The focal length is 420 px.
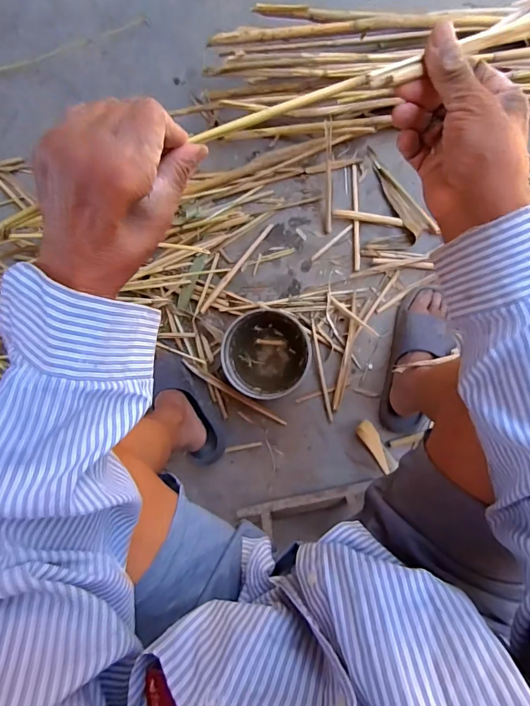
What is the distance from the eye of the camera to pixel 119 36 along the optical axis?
2.744 feet

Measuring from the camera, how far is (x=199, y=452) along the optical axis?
2.662ft

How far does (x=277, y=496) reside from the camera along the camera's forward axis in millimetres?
852

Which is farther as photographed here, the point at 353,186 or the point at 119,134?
the point at 353,186

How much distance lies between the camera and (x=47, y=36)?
0.846 m

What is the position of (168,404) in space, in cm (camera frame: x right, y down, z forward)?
(-16.6, 8.8, 72.4)

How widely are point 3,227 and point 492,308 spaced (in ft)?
1.103

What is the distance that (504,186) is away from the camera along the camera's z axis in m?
0.271

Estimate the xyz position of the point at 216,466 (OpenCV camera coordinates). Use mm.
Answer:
(-97, 228, 848)

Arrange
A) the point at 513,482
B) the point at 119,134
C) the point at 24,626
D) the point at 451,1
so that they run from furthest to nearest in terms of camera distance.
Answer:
the point at 451,1 → the point at 513,482 → the point at 24,626 → the point at 119,134

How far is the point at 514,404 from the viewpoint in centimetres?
29.7

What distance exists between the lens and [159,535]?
16.69 inches

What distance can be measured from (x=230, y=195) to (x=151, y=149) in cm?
60.6

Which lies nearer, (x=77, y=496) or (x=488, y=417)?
(x=77, y=496)

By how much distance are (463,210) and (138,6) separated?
34.94 inches

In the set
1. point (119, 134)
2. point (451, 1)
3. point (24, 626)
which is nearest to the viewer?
point (119, 134)

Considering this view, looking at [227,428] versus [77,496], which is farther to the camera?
[227,428]

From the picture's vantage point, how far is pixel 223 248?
0.832m

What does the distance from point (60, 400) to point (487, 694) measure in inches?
11.24

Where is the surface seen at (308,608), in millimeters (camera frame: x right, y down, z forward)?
(32, 192, 318)

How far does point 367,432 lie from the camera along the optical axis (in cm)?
79.5

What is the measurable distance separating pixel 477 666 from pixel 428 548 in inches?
7.58
